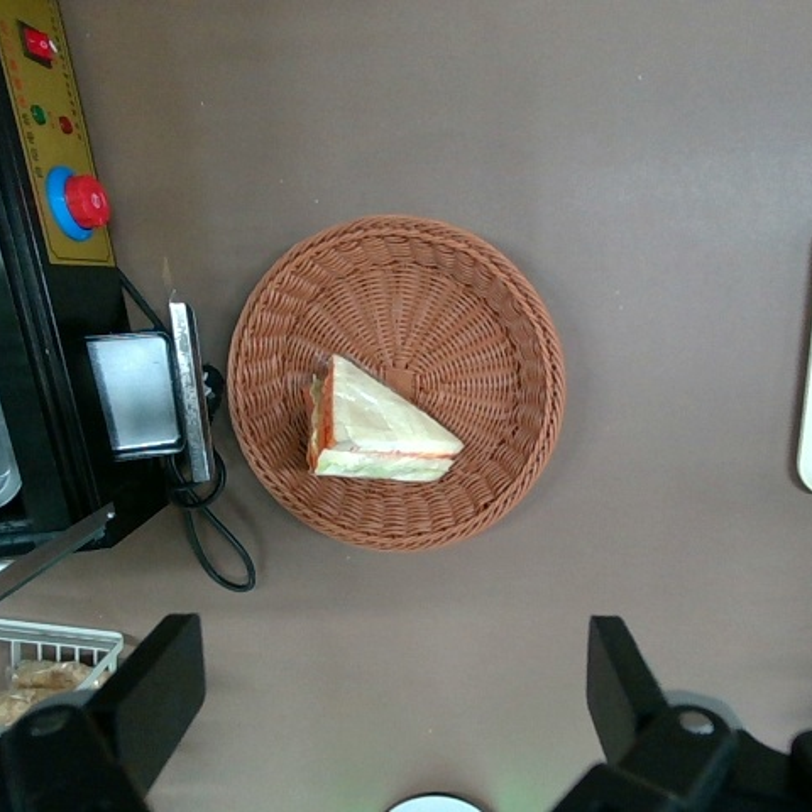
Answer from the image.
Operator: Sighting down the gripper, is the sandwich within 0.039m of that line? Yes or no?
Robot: no
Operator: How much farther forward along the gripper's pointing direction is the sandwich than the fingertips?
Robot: 0.366m
